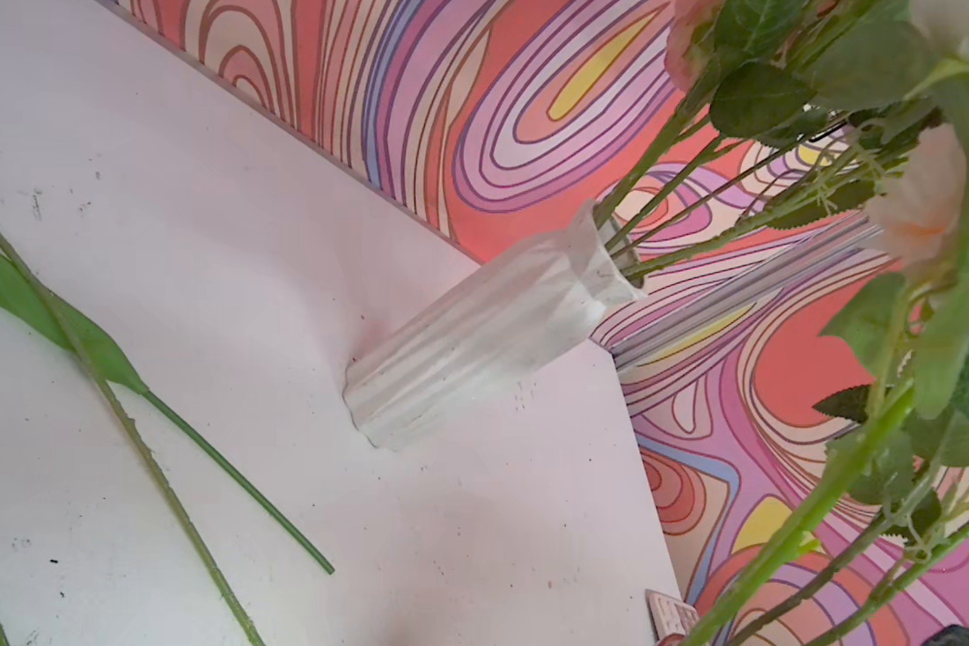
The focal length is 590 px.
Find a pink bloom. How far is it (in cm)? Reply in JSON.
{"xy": [695, 3], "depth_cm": 31.3}
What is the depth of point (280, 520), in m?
0.39
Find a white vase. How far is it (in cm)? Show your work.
Location: (525, 308)
Opposite edges: (455, 287), (519, 380)
Span in pixels = sqrt((519 - 455)**2 + (380 - 287)**2) = 113 px
Real span ~ 7.7 cm
Depth = focal length * real span / span in pixels = 590 * 7.7 / 113 = 40.2 cm
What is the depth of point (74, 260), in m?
0.36
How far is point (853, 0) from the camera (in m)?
0.27
